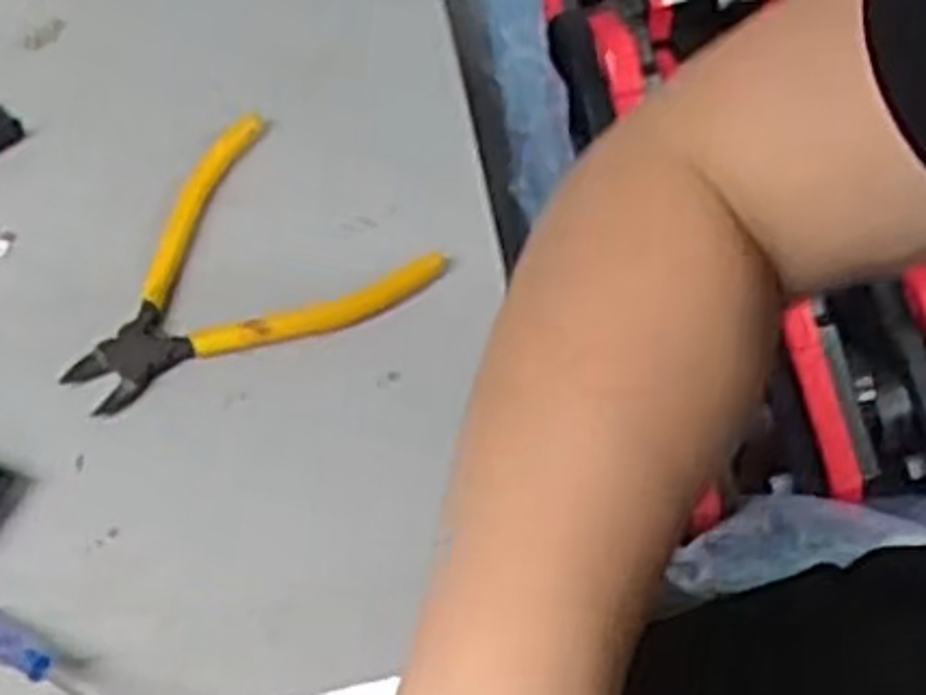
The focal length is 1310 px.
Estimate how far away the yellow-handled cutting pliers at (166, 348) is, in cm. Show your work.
Edge pixels: (264, 119), (66, 386)
True size parallel to the image plane ~ 13.4 cm
Size in the image = sqrt((264 - 66)**2 + (386 - 119)**2) = 332 px
Distance from the camera = focal length * true size / size in the image = 1310 * 13.4 / 332 = 52.9 cm
